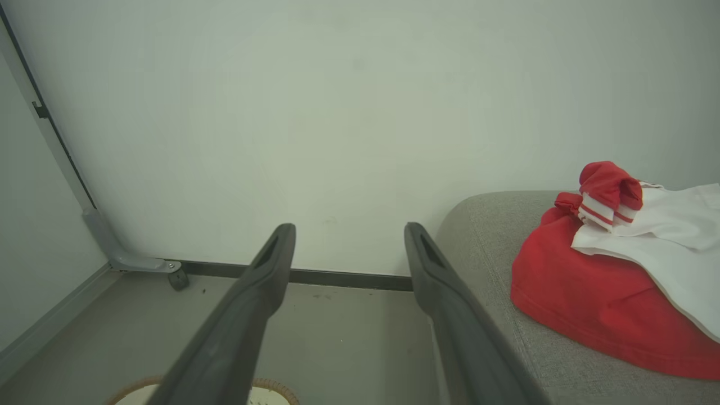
So how far is the seat @ [495, 236] from the clothing @ [607, 281]?
0.173 meters
Can you tell how far the surface at [386, 67] is from the camera?
0.466 meters
How far back from the lens is the surface at [271, 36]?
0.464 meters
What's the distance to the seat @ [495, 236] from the camera position?
0.377 meters
Is it the case that the surface at [296, 80] is closer to the camera than the clothing @ [607, 281]? (Y/N)
N
Which sits further from the lens, the surface at [453, 22] or the surface at [84, 232]?
the surface at [84, 232]
Along the viewing direction, how far away is the surface at [350, 342]?
0.623 meters
